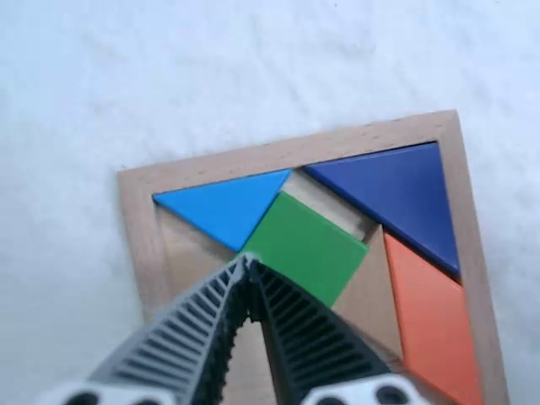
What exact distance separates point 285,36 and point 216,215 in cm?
7.0

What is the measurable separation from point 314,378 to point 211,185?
0.071 meters

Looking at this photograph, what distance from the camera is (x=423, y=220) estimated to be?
0.134 m

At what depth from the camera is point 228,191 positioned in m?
0.129

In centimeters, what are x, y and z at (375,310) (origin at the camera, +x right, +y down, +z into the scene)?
(3.7, 3.8, 13.5)

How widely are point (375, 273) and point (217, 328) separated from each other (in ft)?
0.209

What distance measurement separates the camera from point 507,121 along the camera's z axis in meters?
0.143

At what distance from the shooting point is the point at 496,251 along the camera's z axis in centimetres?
14.3

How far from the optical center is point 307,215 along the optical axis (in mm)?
129

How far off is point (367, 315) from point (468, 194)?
0.056 m

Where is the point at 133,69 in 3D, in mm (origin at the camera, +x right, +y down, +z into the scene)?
(-48, -48, 136)

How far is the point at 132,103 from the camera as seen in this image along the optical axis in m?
0.135

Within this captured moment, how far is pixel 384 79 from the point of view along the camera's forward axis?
0.462ft

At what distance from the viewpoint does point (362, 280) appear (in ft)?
0.444
